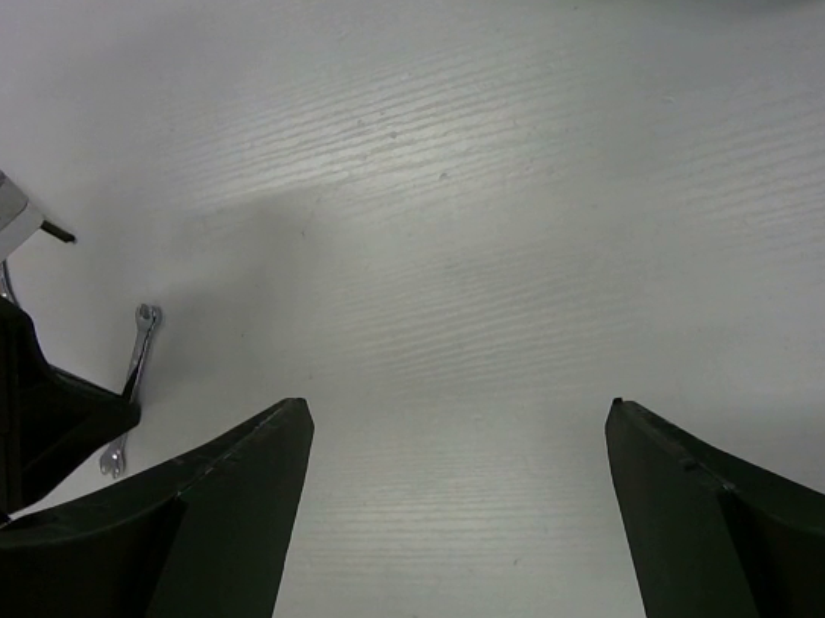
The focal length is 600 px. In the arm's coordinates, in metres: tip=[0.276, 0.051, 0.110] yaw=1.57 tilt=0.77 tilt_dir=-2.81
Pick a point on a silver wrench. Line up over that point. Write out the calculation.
Silver wrench: at (148, 315)
Where the gripper would land: (540, 344)
Error right in the image ≈ -0.210 m
Error up in the image ≈ 0.008 m
Image right, in the arm's axes = (cos(yaw), sin(yaw)) = (cos(1.57), sin(1.57)) = (0.001, 1.000)
Image up, in the arm's axes = (-sin(yaw), cos(yaw)) = (-1.000, 0.001)
Move = error right * image right + error up * image up = -0.210 * (0.001, 1.000) + 0.008 * (-1.000, 0.001) = (-0.008, -0.210) m
Target = tip + move = (0.276, 0.051) + (-0.008, -0.210) = (0.268, -0.159) m
Length of the move = sqrt((-0.008)^2 + (-0.210)^2) = 0.210 m
Lined up to begin with (within 0.02 m)? 0.210 >= 0.02, so no
